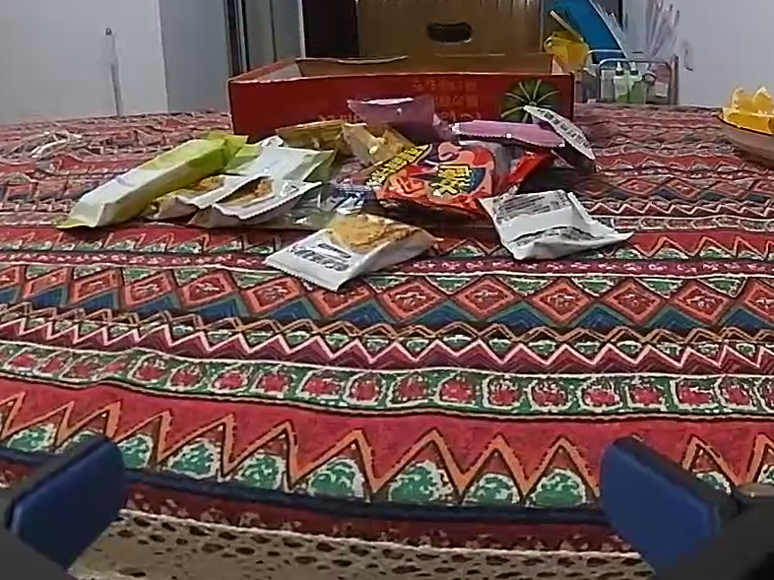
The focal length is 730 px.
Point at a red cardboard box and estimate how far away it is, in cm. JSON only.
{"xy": [293, 91], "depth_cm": 66.4}
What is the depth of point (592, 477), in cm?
21.3
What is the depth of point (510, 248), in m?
0.381
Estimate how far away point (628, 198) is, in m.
0.487
